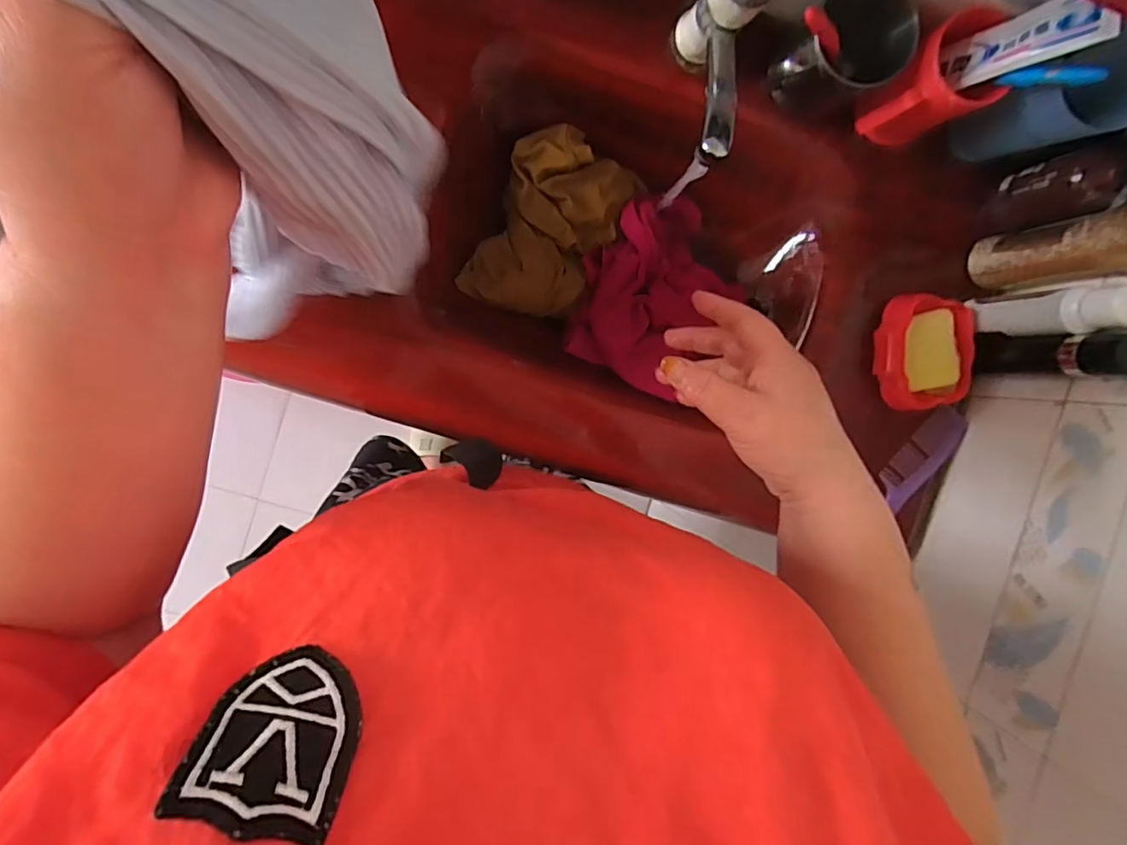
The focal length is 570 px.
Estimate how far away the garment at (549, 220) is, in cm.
63.5
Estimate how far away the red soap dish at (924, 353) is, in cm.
60.3
